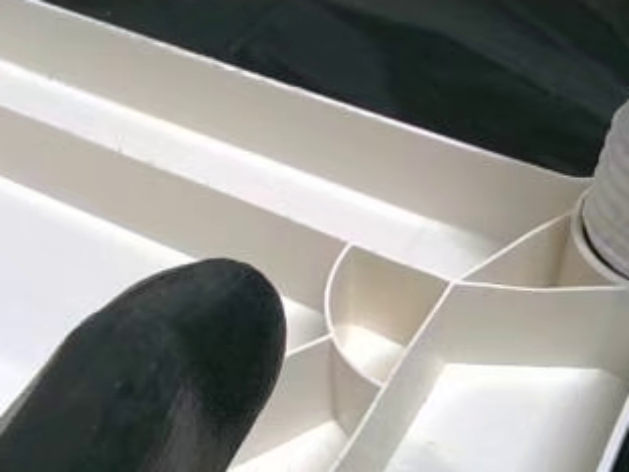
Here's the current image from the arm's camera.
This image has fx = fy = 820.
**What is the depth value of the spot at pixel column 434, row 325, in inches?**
Approximately 7.9 inches.

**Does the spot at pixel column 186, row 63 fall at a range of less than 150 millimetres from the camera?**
no

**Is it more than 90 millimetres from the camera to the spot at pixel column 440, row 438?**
yes

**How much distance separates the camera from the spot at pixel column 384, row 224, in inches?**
10.0 inches, roughly.

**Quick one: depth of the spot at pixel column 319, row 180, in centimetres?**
Around 26.9 centimetres.

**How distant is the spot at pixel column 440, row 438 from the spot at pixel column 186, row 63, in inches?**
Roughly 5.9 inches.

